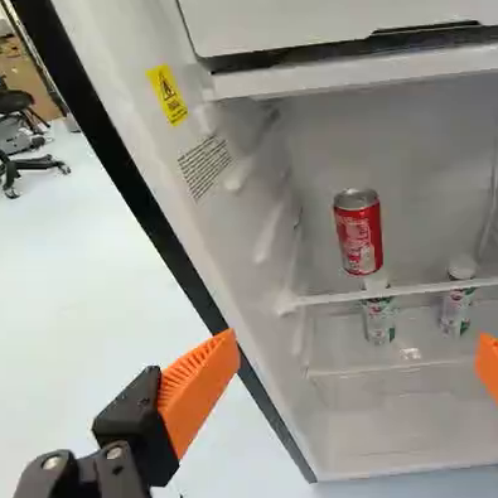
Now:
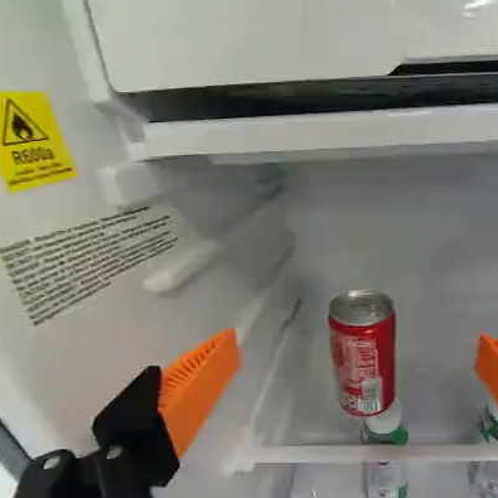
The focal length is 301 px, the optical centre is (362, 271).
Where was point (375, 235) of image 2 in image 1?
[359, 147]
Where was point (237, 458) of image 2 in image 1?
[283, 303]
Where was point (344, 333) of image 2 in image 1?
[345, 216]
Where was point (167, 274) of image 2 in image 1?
[235, 178]
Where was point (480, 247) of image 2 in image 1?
[446, 152]
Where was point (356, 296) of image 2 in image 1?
[352, 192]
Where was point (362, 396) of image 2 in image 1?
[361, 260]
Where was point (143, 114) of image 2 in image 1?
[210, 69]
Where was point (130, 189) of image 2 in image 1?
[209, 122]
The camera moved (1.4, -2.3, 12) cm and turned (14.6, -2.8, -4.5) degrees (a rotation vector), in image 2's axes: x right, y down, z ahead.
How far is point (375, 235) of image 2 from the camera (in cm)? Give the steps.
Same point in image 1: (359, 147)
Lens distortion: small
Without the rotation = (359, 147) rotated by (-14.6, 2.8, 4.5) degrees = (380, 230)
Shift in x = 380 − 375 = 5 px, too small to triangulate
Depth ≈ 44.1 cm
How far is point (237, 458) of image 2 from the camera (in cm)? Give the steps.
Same point in image 1: (283, 303)
Lens distortion: small
Without the rotation = (283, 303) rotated by (-14.6, 2.8, 4.5) degrees = (289, 377)
Shift in y = 377 − 458 = -81 px
Pixels from centre = 377 − 271 = 106 px
Depth = (focal length × move down − pixels from centre × move ahead) / shift = (301 × (-2.3) − 106 × 12) / (-81) = (-692.3 − 1272) / (-81) = -1964.3 / (-81) = 24.3 cm
